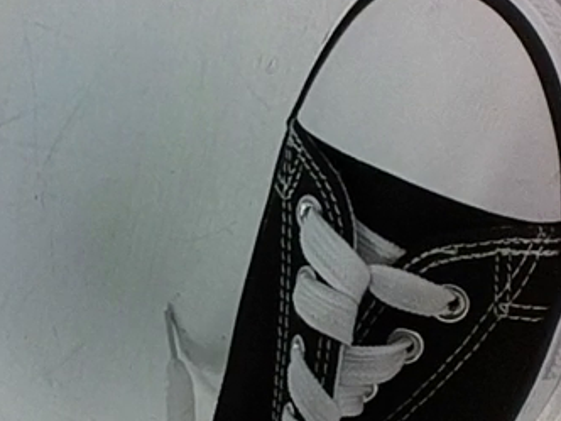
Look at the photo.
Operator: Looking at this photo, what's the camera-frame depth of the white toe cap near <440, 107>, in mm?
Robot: 121 mm
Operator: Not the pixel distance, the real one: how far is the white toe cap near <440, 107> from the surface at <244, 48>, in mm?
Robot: 93 mm
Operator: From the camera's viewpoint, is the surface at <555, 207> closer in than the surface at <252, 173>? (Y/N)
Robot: Y
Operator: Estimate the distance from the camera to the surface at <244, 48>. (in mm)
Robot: 194 mm
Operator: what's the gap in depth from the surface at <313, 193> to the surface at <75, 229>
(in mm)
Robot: 107 mm
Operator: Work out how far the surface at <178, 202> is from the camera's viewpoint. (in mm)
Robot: 213 mm
